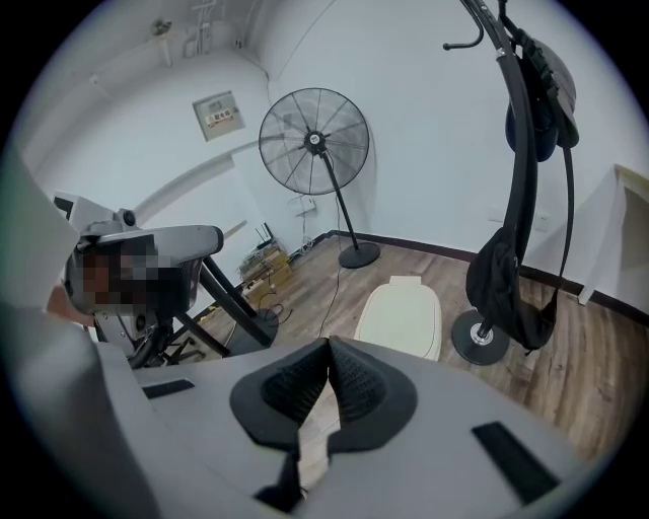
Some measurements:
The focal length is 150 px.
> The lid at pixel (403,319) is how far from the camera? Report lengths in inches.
15.0 inches.
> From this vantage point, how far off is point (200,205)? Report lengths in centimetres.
139.5 centimetres.
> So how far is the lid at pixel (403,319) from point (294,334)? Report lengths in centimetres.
83.8 centimetres.
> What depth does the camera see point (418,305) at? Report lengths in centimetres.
39.5 centimetres.
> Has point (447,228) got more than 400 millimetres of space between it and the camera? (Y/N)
Y.
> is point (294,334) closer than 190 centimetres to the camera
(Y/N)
Y.
